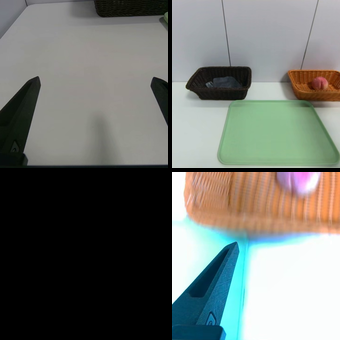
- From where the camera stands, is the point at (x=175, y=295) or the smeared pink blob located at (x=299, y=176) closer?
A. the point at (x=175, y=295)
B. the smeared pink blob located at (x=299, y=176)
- B. the smeared pink blob located at (x=299, y=176)
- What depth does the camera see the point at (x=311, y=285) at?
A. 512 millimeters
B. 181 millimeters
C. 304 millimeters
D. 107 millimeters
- C. 304 millimeters
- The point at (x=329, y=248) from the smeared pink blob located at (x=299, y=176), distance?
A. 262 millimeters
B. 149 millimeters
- B. 149 millimeters
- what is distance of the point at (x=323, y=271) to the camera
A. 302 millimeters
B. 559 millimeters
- A. 302 millimeters
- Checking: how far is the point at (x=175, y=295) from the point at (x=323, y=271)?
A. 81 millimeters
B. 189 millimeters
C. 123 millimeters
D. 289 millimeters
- D. 289 millimeters
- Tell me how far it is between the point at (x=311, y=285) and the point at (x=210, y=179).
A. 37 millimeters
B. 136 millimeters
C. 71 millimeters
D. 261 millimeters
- D. 261 millimeters
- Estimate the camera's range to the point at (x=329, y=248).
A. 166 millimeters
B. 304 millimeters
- B. 304 millimeters
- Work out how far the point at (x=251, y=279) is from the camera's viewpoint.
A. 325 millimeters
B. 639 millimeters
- A. 325 millimeters
